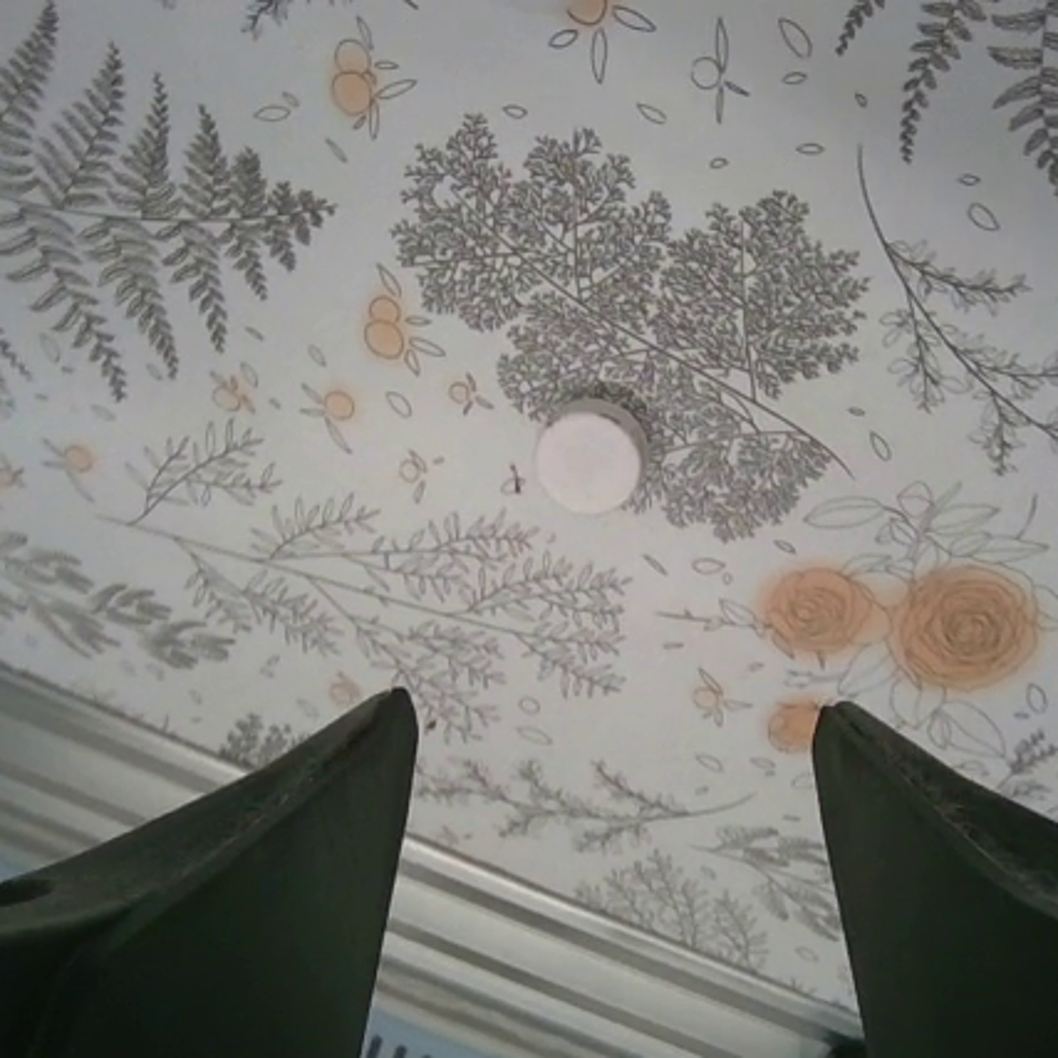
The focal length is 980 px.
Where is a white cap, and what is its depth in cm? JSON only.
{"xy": [593, 447], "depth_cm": 25.5}
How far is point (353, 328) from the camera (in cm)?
26.3
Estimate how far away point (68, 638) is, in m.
0.325
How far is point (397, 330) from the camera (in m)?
0.262
